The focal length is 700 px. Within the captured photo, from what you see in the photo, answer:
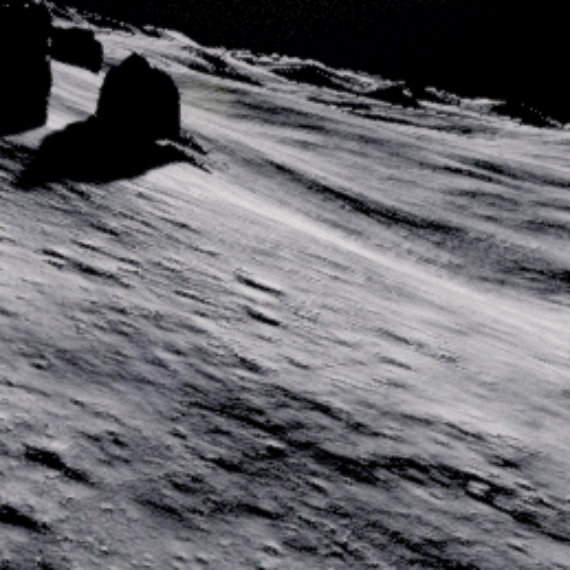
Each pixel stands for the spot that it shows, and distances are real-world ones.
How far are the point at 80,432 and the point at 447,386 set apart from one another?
442 inches

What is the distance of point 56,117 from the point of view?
4340 centimetres

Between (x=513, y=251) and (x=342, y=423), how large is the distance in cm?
6865

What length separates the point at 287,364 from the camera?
1771 cm

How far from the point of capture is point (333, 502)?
13017 millimetres

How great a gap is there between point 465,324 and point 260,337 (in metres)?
12.6

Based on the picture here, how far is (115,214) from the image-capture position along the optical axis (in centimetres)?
2553

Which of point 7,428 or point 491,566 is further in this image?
point 491,566

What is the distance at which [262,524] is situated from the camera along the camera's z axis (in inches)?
462

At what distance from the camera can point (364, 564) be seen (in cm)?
1177

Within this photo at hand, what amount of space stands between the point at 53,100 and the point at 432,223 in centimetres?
4717

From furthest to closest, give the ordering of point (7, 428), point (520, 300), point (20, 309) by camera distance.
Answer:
point (520, 300) > point (20, 309) > point (7, 428)

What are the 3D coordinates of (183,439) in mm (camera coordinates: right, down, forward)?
(-1941, 2797, 13169)

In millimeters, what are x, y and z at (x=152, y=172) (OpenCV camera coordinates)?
(-7284, -6149, 37229)

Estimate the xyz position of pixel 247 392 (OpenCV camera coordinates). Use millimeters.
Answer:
(-912, 2295, 15676)

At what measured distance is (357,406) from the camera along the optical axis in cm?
1692

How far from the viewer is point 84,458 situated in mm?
11598

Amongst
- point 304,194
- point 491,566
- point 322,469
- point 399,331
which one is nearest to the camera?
point 491,566

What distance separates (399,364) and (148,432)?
9419 mm

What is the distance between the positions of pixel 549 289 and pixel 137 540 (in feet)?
211

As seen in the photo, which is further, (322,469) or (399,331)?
(399,331)

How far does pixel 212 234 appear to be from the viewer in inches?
1092

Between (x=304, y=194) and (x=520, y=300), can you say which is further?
(x=304, y=194)
